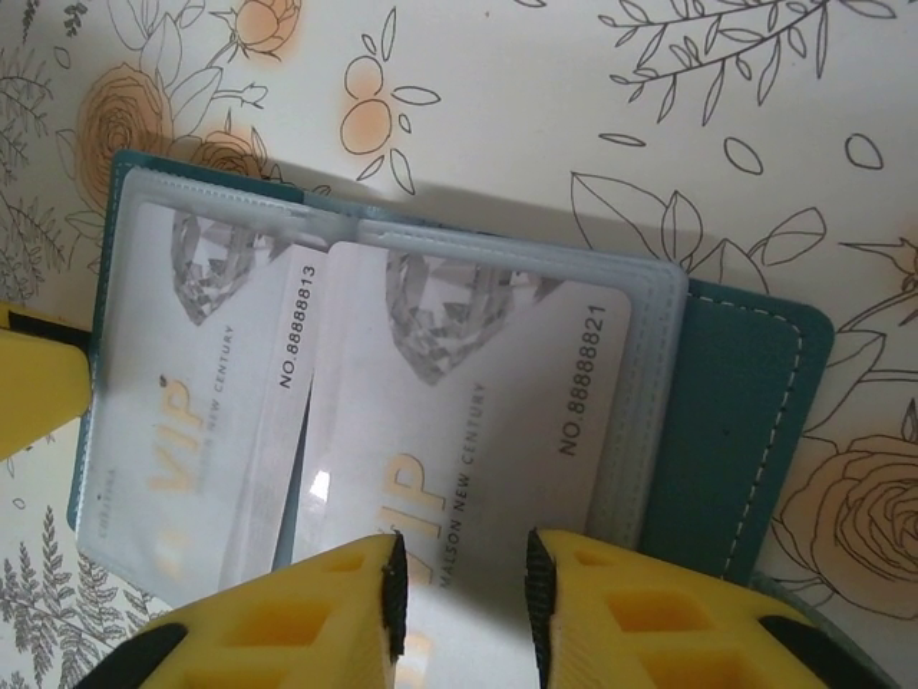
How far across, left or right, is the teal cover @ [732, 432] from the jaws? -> right: 0.040 metres
